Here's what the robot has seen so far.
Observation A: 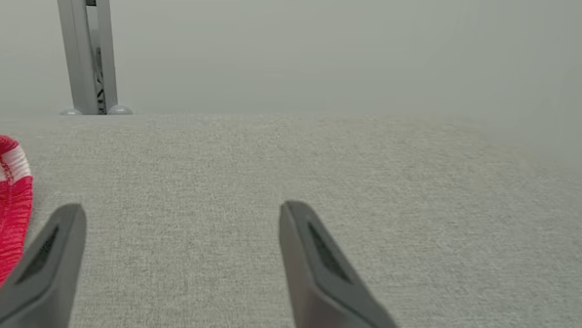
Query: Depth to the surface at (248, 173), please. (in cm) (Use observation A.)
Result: 32.5 centimetres, roughly.
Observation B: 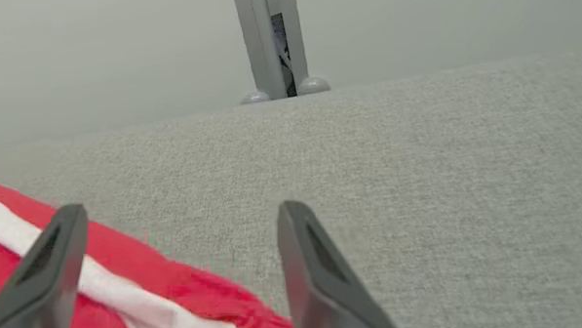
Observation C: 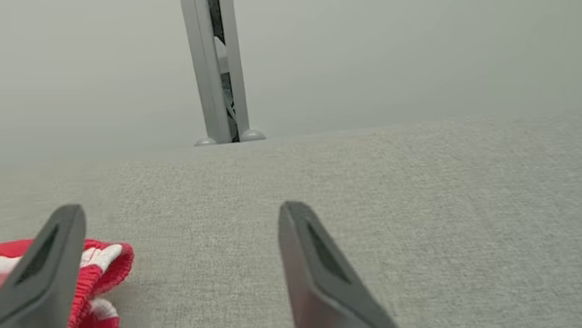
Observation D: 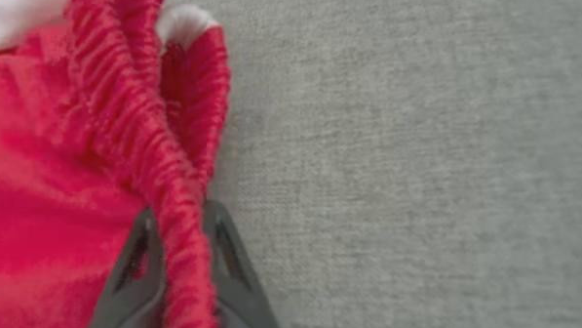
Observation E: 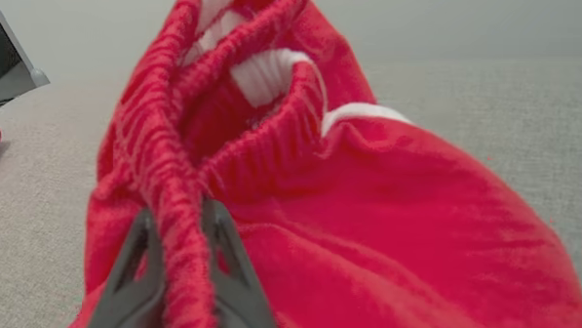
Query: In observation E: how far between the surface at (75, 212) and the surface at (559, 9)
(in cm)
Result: Around 52.4 centimetres.
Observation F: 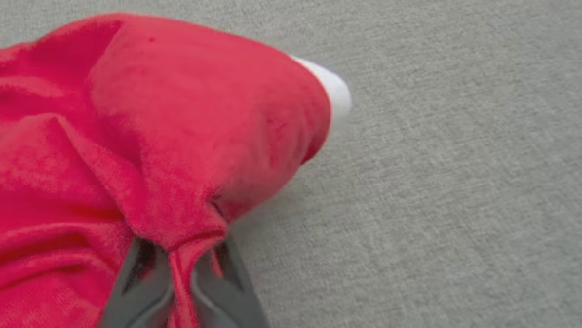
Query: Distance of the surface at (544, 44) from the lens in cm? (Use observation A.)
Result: The surface at (544, 44) sits about 77.0 centimetres away.
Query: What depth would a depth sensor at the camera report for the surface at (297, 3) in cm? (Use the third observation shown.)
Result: Its depth is about 65.2 centimetres.
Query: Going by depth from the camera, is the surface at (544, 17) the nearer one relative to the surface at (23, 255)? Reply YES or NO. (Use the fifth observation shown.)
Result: NO
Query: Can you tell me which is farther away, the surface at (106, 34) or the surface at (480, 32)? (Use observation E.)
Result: The surface at (106, 34) is further.
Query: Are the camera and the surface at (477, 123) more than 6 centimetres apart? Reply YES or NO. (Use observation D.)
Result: YES
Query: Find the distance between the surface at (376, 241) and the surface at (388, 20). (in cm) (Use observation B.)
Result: Roughly 43.8 centimetres.
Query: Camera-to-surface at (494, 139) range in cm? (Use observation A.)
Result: About 43.2 centimetres.
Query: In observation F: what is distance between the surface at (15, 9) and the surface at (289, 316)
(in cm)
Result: 22.4 centimetres or so.
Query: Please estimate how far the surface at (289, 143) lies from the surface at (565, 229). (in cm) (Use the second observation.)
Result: About 12.6 centimetres apart.
